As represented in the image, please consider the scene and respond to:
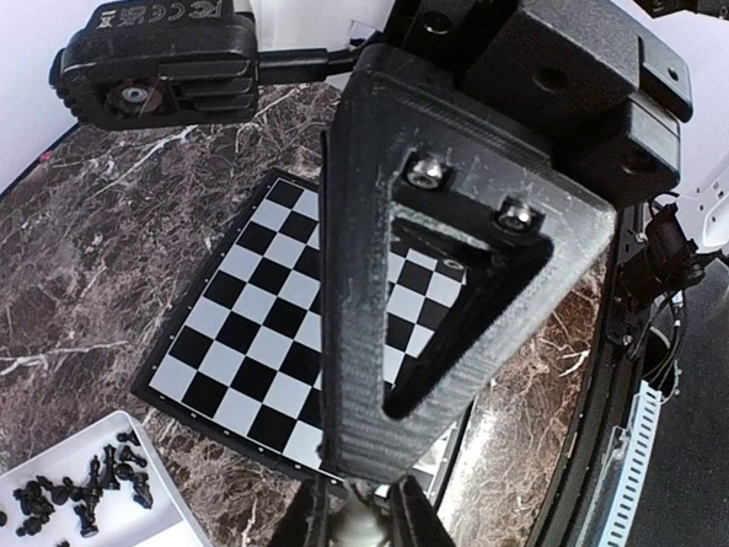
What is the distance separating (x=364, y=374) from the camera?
0.081m

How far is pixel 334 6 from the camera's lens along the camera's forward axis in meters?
0.091

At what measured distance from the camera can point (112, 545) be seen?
0.260 metres

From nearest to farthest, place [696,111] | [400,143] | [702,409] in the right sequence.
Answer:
[400,143]
[702,409]
[696,111]

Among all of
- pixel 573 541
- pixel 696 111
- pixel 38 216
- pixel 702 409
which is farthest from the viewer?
pixel 696 111

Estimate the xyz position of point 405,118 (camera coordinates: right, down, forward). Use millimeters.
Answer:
(8, -28, 74)

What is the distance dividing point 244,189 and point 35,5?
35.6 cm

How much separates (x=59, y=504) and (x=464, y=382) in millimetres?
374

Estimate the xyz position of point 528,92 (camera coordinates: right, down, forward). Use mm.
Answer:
(31, -34, 71)

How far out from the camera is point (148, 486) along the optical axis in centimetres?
29.0

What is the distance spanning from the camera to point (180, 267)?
396mm

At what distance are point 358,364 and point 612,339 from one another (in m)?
0.468

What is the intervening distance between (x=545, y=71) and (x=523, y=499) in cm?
39.6

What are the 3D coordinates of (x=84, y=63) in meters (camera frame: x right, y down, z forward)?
(-0.064, -0.049, 0.074)

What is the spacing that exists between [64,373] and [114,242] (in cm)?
14.7

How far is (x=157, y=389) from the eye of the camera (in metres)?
0.322

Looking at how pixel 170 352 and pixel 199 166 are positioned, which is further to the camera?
pixel 199 166

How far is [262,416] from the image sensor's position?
1.084 feet

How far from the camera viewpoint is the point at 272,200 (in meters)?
0.432

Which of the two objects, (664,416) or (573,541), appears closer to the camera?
(573,541)

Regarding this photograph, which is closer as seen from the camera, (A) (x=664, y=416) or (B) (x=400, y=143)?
(B) (x=400, y=143)

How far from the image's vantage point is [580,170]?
7.7 cm

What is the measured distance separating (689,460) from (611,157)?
21.29 inches
